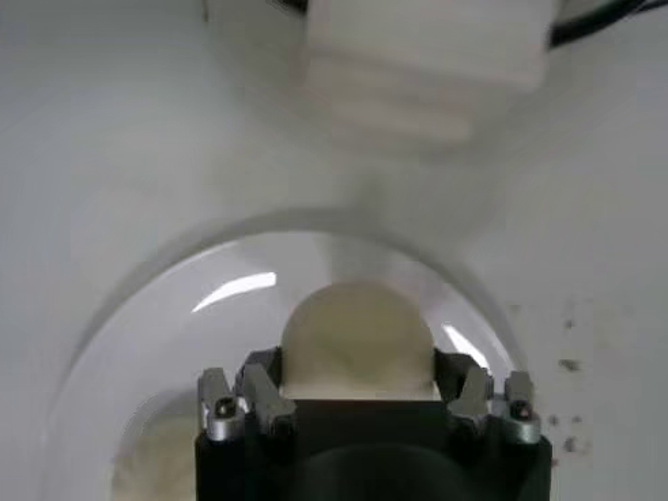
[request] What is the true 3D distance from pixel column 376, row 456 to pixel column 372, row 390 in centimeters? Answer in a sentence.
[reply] They're about 7.9 cm apart.
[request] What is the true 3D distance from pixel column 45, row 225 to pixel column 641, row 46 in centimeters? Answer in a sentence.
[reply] They're about 49.9 cm apart.
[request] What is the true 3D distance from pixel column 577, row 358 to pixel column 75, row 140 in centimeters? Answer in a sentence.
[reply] They're about 40.9 cm apart.
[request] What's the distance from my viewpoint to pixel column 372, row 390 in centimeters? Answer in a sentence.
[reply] Pixel column 372, row 390 sits about 21.0 cm away.
